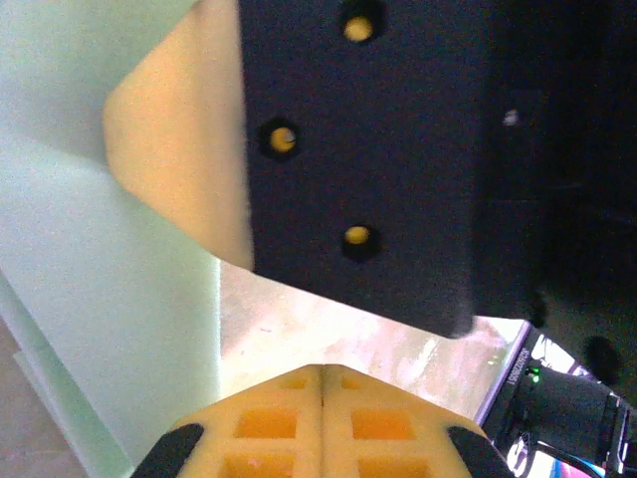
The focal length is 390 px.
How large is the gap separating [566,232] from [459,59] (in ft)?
0.097

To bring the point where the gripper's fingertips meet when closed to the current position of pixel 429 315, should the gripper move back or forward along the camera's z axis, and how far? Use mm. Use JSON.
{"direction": "back", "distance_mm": 39}

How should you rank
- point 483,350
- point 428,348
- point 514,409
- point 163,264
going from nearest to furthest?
point 163,264, point 428,348, point 483,350, point 514,409

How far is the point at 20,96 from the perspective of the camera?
6.4 cm

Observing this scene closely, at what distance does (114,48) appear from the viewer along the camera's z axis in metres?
0.073

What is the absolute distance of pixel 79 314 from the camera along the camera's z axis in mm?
75

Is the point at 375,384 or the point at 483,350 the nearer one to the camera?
the point at 375,384

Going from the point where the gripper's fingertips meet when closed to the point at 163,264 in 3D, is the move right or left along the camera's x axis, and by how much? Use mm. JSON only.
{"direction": "left", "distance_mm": 36}

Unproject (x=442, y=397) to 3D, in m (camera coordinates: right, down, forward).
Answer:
(0.072, 0.092, 0.226)

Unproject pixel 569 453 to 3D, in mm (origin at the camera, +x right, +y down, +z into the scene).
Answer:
(193, 165, 297)

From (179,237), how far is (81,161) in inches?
1.00

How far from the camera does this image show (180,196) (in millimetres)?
58

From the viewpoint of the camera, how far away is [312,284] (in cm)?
5.5

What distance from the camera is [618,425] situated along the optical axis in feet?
0.923

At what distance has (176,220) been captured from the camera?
0.198 feet

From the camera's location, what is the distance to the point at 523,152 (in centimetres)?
5.2

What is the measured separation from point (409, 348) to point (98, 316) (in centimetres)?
14.2

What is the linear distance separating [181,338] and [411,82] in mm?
77

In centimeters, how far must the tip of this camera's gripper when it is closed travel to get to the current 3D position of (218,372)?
2.9

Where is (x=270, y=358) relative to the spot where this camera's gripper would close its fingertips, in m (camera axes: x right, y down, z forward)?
(-0.015, 0.006, 0.021)

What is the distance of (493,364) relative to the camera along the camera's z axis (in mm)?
296

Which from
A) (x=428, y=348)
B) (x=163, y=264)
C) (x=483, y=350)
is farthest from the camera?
(x=483, y=350)

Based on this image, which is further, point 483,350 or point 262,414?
point 483,350

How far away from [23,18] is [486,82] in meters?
0.072

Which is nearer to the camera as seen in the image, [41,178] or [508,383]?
[41,178]

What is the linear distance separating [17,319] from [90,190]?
0.026m

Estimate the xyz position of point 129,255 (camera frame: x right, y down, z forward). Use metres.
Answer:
(-0.039, 0.003, 0.081)
